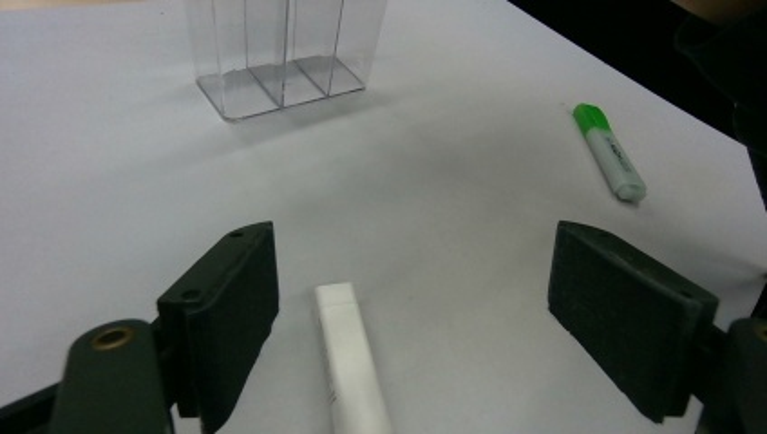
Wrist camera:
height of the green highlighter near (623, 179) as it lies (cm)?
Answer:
~1.7 centimeters
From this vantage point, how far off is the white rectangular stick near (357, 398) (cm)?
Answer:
~16.0 centimeters
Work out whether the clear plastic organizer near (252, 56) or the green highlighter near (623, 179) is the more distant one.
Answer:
The green highlighter
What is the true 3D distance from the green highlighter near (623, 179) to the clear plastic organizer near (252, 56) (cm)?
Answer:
~29.6 centimeters
